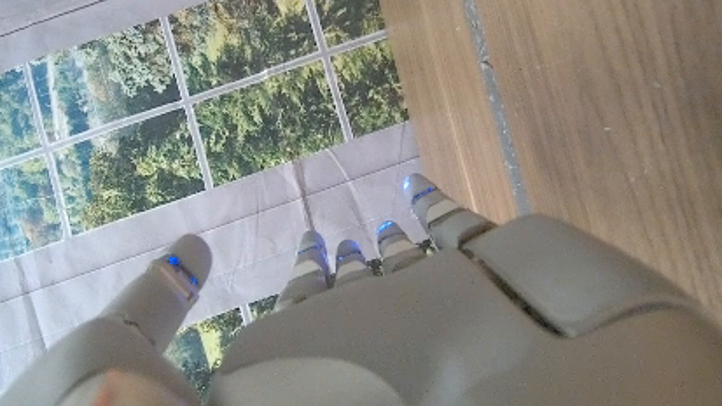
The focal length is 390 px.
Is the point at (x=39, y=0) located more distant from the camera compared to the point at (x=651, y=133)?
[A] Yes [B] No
[A]
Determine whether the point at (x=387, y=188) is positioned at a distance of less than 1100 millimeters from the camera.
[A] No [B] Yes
[B]
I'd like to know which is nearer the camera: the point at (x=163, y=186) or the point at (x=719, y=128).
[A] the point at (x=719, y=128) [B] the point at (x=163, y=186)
[A]
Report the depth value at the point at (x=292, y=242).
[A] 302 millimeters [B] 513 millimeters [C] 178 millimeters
[B]
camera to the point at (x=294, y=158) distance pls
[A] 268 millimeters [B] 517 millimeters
[B]
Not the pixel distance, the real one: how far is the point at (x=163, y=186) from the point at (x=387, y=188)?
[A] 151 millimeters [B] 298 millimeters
[B]
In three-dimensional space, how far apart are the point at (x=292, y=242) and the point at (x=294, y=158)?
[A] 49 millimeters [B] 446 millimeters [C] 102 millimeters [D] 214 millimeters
[C]
